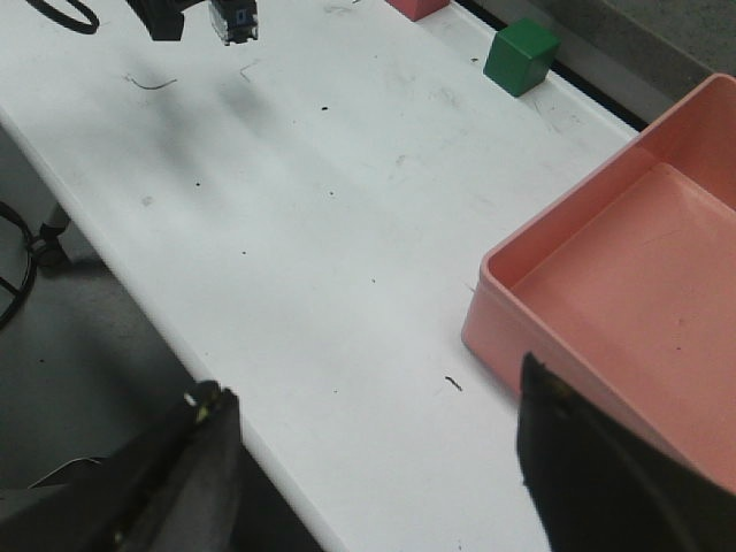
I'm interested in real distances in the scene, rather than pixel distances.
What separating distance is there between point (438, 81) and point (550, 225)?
249 millimetres

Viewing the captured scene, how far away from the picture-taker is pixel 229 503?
0.354 ft

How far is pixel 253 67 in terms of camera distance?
570 millimetres

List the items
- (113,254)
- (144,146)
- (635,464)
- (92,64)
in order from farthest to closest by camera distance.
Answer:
1. (92,64)
2. (144,146)
3. (113,254)
4. (635,464)

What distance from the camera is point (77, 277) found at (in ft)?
4.243

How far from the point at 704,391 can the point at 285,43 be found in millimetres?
497

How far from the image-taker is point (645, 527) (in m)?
0.066

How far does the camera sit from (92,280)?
129.3 centimetres

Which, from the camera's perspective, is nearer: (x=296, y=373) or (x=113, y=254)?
(x=296, y=373)

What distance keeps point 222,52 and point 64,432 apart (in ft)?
2.903

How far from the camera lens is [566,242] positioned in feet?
1.598

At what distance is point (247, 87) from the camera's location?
55.4 centimetres

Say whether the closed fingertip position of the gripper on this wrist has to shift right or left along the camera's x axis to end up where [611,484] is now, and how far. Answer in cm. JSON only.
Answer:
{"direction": "right", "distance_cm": 3.0}

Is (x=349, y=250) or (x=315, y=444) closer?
(x=315, y=444)

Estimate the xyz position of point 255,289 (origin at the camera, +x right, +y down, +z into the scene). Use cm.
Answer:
(-8.4, 2.1, 43.9)

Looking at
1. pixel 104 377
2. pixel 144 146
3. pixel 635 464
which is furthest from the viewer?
pixel 104 377

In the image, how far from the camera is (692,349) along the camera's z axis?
44.5 cm

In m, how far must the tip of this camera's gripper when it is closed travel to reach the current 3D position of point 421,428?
0.293

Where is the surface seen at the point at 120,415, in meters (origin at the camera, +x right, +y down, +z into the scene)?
(-0.490, 0.307, 1.144)

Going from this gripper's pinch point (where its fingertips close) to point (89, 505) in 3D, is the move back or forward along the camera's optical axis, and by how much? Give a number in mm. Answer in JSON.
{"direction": "back", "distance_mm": 46}

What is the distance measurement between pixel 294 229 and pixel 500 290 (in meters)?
0.196

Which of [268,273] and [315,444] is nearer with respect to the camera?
[315,444]

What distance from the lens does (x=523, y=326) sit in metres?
0.348

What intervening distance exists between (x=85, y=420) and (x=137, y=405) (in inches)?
3.87

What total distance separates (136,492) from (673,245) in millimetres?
520

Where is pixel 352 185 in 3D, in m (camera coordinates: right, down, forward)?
(-0.011, -0.069, 0.504)

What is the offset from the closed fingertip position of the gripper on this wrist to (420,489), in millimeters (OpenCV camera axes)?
(34, 117, 257)
